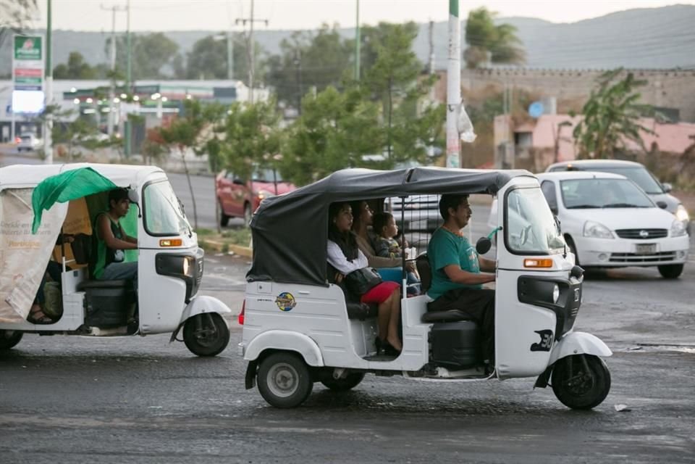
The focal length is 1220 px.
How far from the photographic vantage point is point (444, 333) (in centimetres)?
922

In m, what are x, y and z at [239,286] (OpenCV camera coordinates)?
(-1.65, 0.84, 18.72)

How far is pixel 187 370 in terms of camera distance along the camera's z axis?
1157 centimetres

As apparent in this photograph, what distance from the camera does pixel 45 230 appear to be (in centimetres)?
1207

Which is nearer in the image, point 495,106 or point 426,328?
point 426,328

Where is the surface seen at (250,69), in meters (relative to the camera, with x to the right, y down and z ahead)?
(-3.47, -5.84, 43.75)

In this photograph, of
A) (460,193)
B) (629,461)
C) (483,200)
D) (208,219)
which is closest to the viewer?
(629,461)

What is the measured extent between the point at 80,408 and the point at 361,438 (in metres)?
2.59

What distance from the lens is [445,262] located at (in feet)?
31.1

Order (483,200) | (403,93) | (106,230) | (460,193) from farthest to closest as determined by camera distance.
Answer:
(483,200) → (403,93) → (106,230) → (460,193)

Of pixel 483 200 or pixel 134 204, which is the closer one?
pixel 134 204

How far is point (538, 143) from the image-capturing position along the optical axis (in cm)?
6197

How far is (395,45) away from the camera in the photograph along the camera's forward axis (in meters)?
23.9

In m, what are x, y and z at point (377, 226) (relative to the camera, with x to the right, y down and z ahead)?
(0.26, -0.05, 10.53)

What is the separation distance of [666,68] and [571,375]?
192 ft

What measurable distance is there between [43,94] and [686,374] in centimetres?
3115

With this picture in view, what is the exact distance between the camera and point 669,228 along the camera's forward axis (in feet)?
61.5

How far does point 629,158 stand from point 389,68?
27.2m

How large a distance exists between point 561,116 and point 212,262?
139 ft

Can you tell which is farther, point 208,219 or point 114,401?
point 208,219

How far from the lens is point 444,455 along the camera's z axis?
7.93 m

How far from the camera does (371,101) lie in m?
25.0

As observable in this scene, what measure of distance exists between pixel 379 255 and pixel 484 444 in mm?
2727
